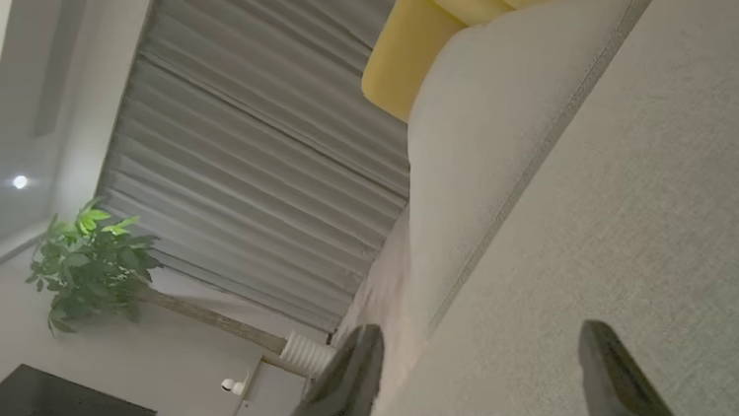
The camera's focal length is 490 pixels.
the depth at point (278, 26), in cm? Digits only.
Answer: 379.3
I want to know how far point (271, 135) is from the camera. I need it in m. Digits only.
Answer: 4.014
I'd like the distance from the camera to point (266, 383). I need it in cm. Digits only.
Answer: 306.6
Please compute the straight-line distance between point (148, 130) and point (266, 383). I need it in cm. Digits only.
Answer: 214.0
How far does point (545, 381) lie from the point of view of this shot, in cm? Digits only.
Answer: 23.0
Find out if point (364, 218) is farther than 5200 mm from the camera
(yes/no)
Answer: No.
